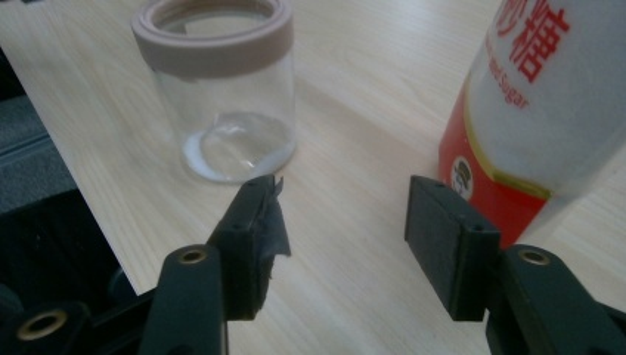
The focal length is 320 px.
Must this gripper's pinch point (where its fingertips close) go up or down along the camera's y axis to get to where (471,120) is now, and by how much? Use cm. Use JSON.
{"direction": "up", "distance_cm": 3.3}

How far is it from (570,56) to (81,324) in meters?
0.141

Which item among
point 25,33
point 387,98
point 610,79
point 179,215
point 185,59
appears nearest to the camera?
point 610,79

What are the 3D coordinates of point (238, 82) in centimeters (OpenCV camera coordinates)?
(-3.5, -4.5, 15.3)

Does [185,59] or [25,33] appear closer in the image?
[185,59]

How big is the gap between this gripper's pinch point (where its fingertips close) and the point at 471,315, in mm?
54

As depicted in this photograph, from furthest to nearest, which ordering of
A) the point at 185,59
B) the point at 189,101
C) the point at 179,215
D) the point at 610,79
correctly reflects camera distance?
the point at 179,215 → the point at 189,101 → the point at 185,59 → the point at 610,79

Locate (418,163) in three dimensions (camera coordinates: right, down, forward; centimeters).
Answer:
(7.4, -1.0, 22.3)

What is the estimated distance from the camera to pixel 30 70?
11.73 inches

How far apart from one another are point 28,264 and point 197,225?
9.11 inches

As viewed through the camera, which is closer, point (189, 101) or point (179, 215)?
point (189, 101)

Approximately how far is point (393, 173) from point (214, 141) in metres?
0.117

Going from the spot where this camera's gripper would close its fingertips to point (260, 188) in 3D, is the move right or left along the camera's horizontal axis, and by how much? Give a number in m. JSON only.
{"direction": "left", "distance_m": 0.024}

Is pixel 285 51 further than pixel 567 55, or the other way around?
pixel 285 51

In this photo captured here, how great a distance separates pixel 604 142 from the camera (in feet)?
0.324

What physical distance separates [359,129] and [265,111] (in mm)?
93

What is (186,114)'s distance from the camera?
172 millimetres

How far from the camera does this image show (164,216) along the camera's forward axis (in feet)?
0.630

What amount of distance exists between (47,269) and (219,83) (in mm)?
278

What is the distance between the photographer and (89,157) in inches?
8.85

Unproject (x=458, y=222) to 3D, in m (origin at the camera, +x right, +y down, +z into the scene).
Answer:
(0.034, 0.010, 0.074)

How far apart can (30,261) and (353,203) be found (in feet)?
1.028

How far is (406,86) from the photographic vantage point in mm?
286

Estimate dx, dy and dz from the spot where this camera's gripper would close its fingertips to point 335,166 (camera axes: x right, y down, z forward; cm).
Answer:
(0.7, -1.4, 10.7)

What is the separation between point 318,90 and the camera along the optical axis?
0.281 meters

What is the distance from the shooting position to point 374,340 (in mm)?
147

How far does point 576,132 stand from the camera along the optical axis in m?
0.103
